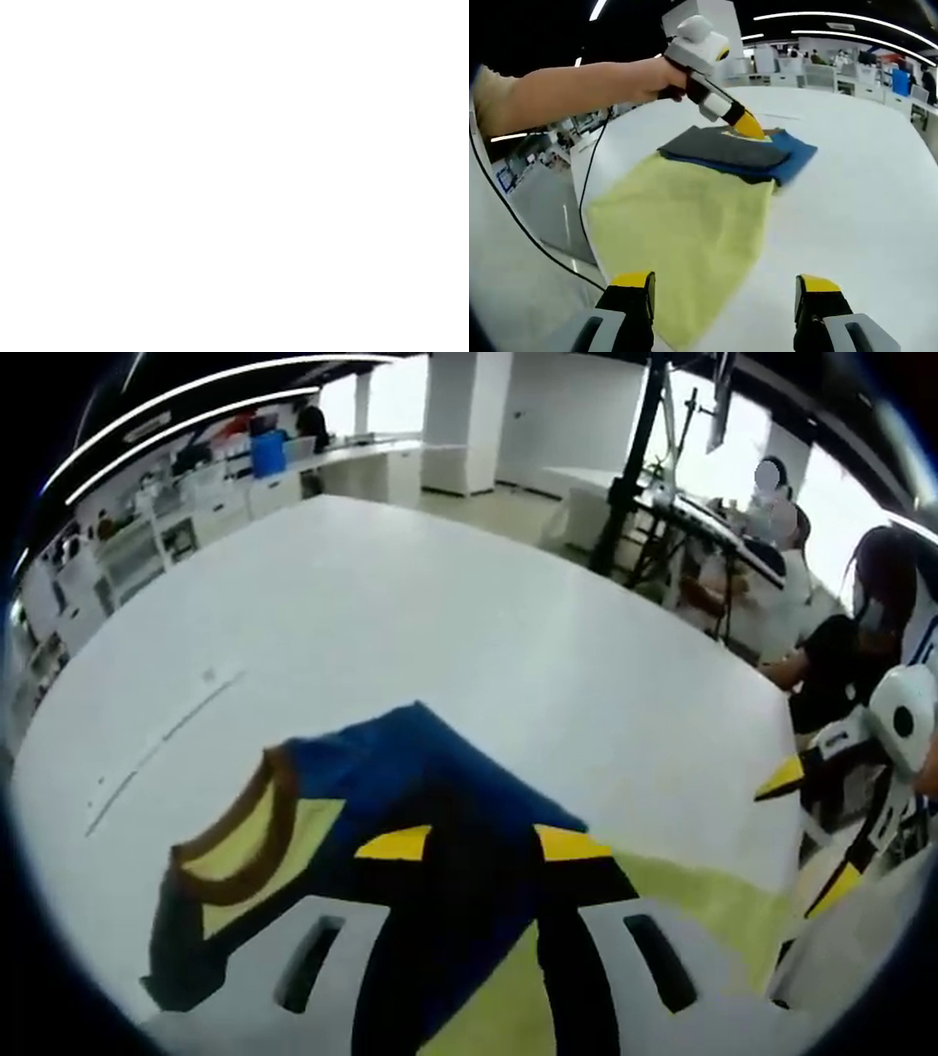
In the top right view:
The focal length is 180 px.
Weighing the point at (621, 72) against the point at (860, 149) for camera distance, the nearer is the point at (621, 72).
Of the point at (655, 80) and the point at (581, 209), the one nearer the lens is the point at (655, 80).
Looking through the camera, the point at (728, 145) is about 37.2 cm away.
